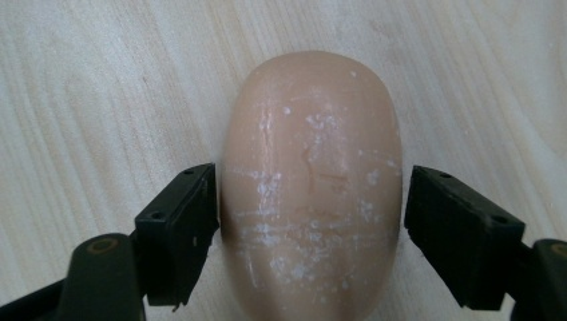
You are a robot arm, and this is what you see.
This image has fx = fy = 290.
Let me know the depth of the smooth tan oval soap bar at <310, 194>. I need it in cm.
=> Its depth is about 7.1 cm.
Let me know the depth of the surface at <211, 210>. I need it in cm.
=> Its depth is about 8.7 cm.
Let me know the depth of the surface at <488, 167>. I need it in cm.
=> Its depth is about 11.4 cm.
Let me know the depth of the surface at <273, 306>. I need it in cm.
=> Its depth is about 7.3 cm.
Let me know the depth of the surface at <337, 88>. I need it in cm.
=> Its depth is about 7.5 cm.
Let me know the depth of the surface at <355, 72>. I need it in cm.
=> Its depth is about 7.7 cm.
distance the surface at <273, 306> and the smooth tan oval soap bar at <310, 194>
I need it in cm.
=> The distance is about 3.0 cm.
